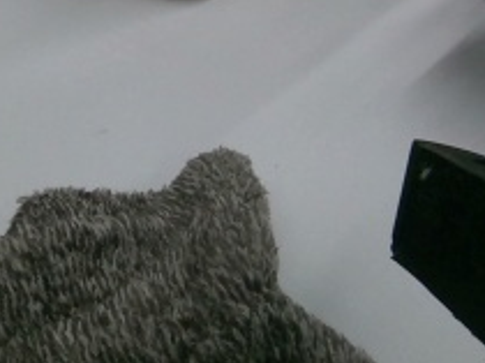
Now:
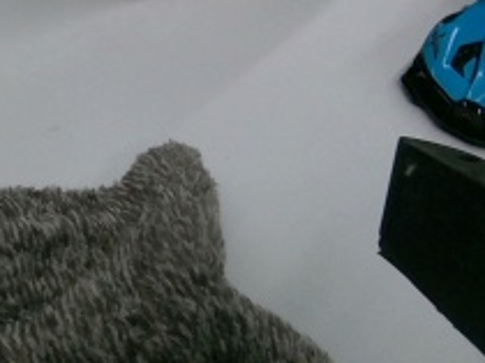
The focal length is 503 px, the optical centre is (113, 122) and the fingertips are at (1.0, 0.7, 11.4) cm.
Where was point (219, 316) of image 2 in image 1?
[273, 323]
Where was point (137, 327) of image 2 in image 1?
[190, 329]
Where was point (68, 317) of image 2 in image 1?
[120, 317]
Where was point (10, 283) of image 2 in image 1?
[62, 281]
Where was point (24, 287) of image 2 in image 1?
[75, 286]
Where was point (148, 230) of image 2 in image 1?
[201, 234]
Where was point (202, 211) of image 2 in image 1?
[254, 218]
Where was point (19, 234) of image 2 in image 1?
[71, 234]
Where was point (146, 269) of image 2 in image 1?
[199, 273]
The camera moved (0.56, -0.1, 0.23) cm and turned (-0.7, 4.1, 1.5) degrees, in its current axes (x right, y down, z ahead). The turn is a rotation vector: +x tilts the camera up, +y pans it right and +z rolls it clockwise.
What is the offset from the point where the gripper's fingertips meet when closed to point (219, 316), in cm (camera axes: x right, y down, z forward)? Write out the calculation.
In image 1: (273, 323)
Lens distortion: small
Without the rotation = (273, 323) rotated by (0.7, -4.1, -1.5) degrees = (238, 308)
Parallax in x = 238 − 219 = 19 px
Pixels from centre = 238 − 113 = 125 px
Depth = (focal length × move right − pixels from centre × move ahead) ÷ parallax = (503 × 0.56 − 125 × 0.23) ÷ 19 = (281.68 − 28.75) ÷ 19 = 252.93 ÷ 19 = 13.3 cm
Right of the camera = (x − centre x) × depth ÷ focal length = (219 − 113) × 13.3 ÷ 503 = 2.8 cm
Down from the camera = (y − centre y) × depth ÷ focal length = (316 − 122) × 13.3 ÷ 503 = 5.1 cm
From the fingertips = (right, down, depth) − fingertips = (2.8, 5.1, 13.3) − (1.0, 0.7, 11.4) = (1.8, 4.4, 1.9) cm
Would closing now pinch that exact spot? no
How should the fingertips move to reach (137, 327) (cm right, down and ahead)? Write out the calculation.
In image 1: (190, 329)
Lens distortion: small
Without the rotation = (190, 329) rotated by (0.7, -4.1, -1.5) degrees = (158, 319)
Parallax in x = 158 − 137 = 21 px
Pixels from centre = 158 − 113 = 45 px
Depth = (focal length × move right − pixels from centre × move ahead) ÷ parallax = (503 × 0.56 − 45 × 0.23) ÷ 21 = (281.68 − 10.35) ÷ 21 = 271.33 ÷ 21 = 12.9 cm
Right of the camera = (x − centre x) × depth ÷ focal length = (137 − 113) × 12.9 ÷ 503 = 0.6 cm
Down from the camera = (y − centre y) × depth ÷ focal length = (327 − 122) × 12.9 ÷ 503 = 5.3 cm
From the fingertips = (right, down, depth) − fingertips = (0.6, 5.3, 12.9) − (1.0, 0.7, 11.4) = (-0.4, 4.6, 1.5) cm
Would closing now pinch that exact spot? no
